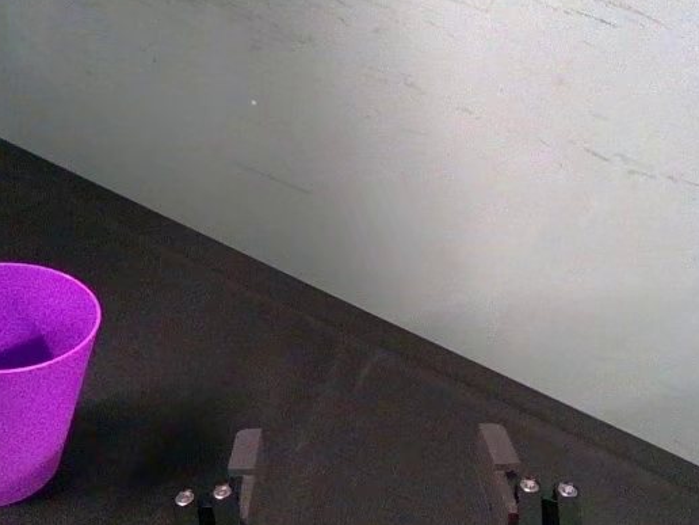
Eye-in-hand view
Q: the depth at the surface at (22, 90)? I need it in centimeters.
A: Around 81.4 centimeters.
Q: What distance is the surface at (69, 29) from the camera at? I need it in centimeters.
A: Around 74.9 centimeters.
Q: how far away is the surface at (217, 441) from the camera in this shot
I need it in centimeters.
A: Around 28.8 centimeters.
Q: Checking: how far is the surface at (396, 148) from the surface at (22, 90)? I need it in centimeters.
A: Around 60.5 centimeters.
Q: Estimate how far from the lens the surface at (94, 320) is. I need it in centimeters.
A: Around 20.1 centimeters.
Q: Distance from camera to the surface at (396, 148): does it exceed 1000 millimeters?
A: No.
